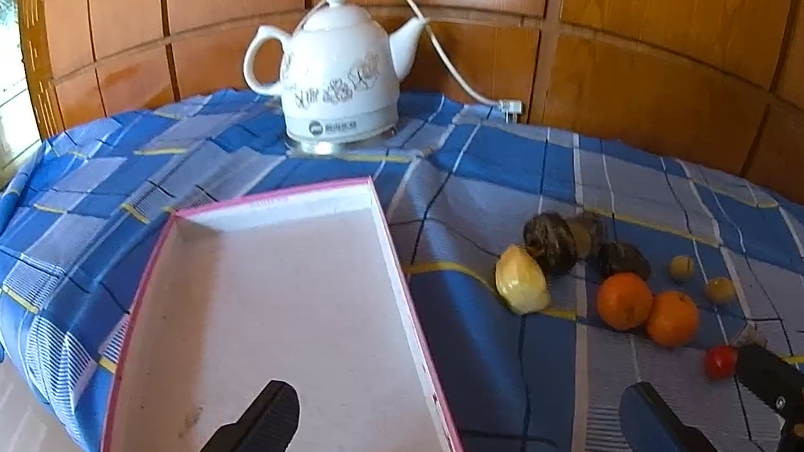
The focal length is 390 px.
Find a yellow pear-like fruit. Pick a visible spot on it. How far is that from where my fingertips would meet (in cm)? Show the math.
Where the fingertips would meet: at (458, 371), depth ≈ 13.1 cm
Yellow pear-like fruit: at (522, 284), depth ≈ 25.5 cm
Ahead = object depth − fingertip depth = 25.5 − 13.1 = 12.4 cm
Right of the fingertips ≈ 4.3 cm
Down from the fingertips ≈ -2.6 cm
Distance = √(ahead² + right² + down²) = √(12.4² + 4.3² + (-2.6)²) = 13.4 cm
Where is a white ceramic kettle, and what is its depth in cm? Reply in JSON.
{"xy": [344, 68], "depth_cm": 37.0}
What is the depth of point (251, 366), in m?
0.207
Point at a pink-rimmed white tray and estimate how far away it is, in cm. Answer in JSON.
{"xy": [289, 284], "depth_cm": 26.2}
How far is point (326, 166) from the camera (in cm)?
39.4
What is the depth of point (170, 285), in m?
0.244
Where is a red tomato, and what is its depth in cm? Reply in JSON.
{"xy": [720, 360], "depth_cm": 22.0}
